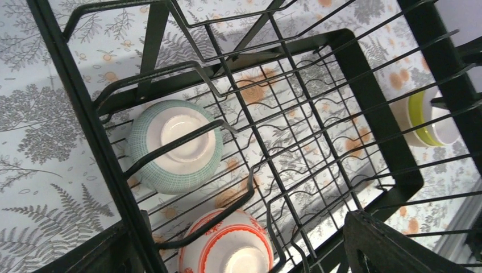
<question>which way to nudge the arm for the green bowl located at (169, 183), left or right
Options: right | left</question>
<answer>left</answer>
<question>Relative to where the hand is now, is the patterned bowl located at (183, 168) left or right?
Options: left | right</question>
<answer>left</answer>
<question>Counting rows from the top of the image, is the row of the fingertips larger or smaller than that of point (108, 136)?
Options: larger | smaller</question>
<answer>larger</answer>
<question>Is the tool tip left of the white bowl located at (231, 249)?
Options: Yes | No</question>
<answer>No</answer>
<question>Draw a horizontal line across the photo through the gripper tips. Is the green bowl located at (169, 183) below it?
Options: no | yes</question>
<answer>no</answer>
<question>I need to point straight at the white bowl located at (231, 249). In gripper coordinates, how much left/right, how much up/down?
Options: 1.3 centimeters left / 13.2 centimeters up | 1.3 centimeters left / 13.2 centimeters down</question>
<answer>1.3 centimeters left / 13.2 centimeters down</answer>
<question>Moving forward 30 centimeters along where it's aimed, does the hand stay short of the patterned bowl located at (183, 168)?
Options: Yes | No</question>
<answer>No</answer>
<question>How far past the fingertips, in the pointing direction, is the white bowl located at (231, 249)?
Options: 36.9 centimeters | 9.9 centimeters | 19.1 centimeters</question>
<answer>9.9 centimeters</answer>
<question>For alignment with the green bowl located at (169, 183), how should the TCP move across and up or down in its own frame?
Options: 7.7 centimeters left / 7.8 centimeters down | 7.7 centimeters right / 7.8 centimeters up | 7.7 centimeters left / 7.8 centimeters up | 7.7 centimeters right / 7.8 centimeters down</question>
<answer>7.7 centimeters left / 7.8 centimeters down</answer>
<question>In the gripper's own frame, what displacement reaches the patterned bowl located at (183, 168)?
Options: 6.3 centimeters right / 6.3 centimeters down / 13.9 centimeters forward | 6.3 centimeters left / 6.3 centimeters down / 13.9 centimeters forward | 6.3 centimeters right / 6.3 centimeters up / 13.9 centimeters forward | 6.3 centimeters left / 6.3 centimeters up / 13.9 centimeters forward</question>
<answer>6.3 centimeters left / 6.3 centimeters down / 13.9 centimeters forward</answer>
